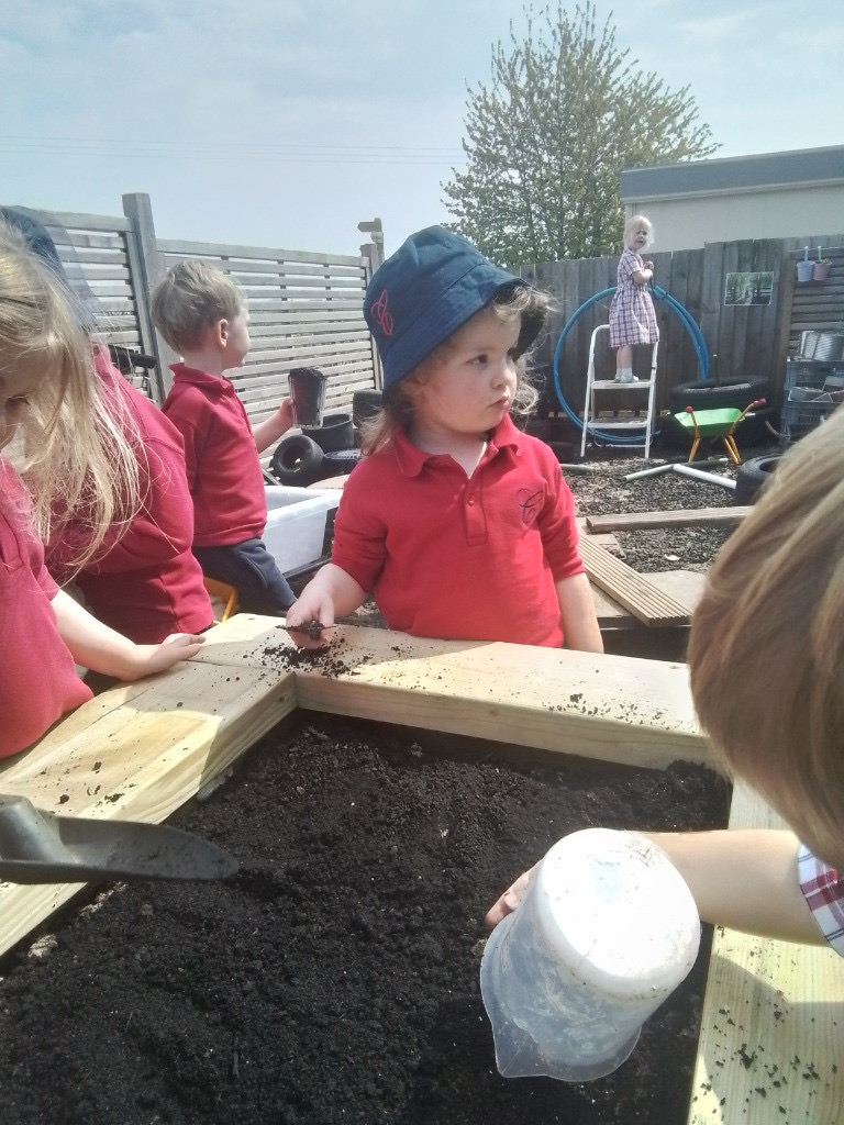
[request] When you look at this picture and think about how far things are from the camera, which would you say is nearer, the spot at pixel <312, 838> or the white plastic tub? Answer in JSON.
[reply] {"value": "spot at pixel <312, 838>"}
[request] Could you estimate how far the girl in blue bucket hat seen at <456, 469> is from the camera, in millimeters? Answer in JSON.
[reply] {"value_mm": 1212}
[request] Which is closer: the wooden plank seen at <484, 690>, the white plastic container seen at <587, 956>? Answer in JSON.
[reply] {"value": "white plastic container"}
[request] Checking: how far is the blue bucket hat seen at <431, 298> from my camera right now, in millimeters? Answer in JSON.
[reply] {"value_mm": 1128}
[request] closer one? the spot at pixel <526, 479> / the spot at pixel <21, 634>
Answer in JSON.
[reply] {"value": "spot at pixel <21, 634>"}
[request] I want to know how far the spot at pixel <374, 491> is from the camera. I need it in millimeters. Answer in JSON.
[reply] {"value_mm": 1228}
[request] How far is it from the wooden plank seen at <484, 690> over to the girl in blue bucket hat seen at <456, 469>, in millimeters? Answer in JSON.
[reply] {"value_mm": 350}
